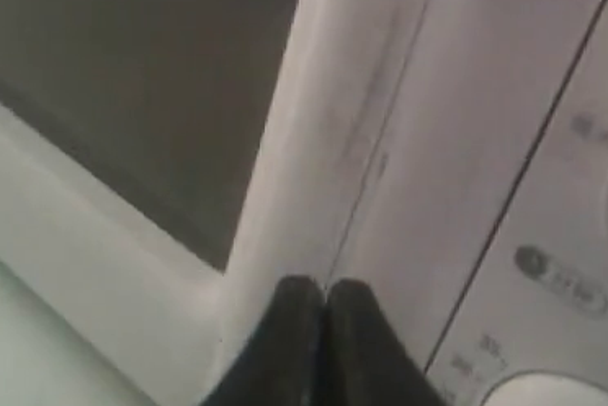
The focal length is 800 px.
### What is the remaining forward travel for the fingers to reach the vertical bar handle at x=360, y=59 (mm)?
About 44 millimeters.

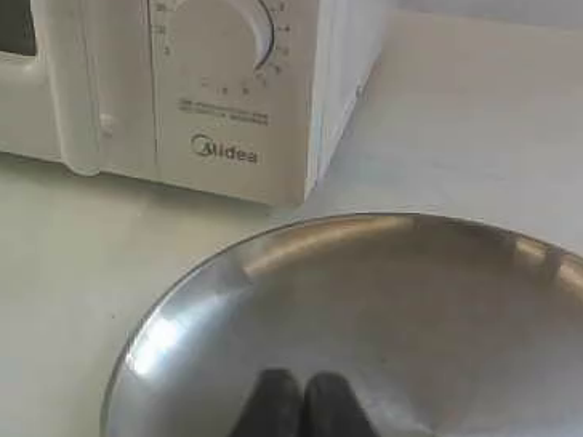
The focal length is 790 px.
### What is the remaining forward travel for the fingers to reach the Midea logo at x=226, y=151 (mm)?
About 305 millimeters.

